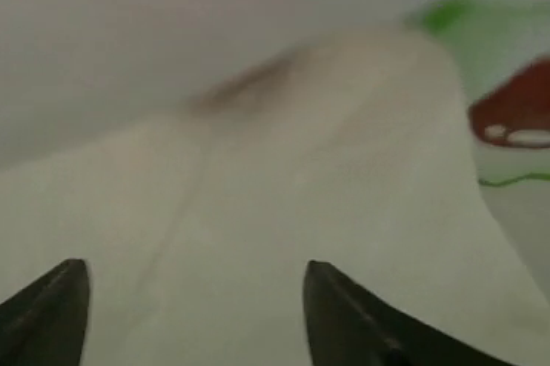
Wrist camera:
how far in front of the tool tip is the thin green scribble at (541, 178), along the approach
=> approx. 1.8 in
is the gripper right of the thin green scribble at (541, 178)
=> no
